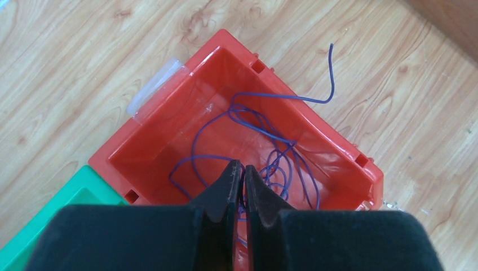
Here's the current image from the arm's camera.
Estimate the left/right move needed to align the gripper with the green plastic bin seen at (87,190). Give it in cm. Left by 9.4 centimetres.
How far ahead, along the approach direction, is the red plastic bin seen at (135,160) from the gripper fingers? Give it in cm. 1.8 centimetres.
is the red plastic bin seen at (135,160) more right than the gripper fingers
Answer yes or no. No.
